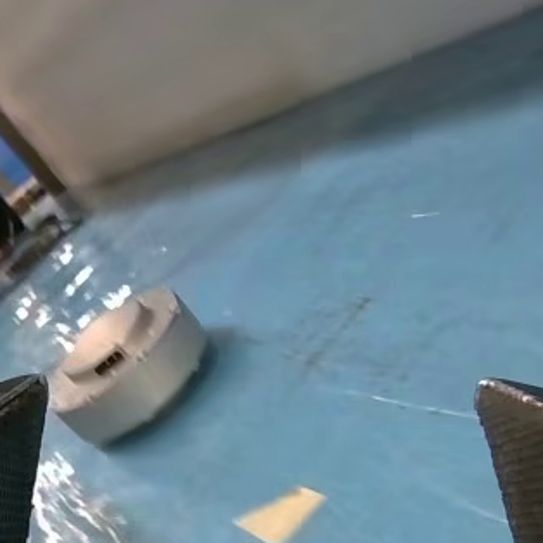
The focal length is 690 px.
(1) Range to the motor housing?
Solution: ~368 mm
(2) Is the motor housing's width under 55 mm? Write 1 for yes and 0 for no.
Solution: 0
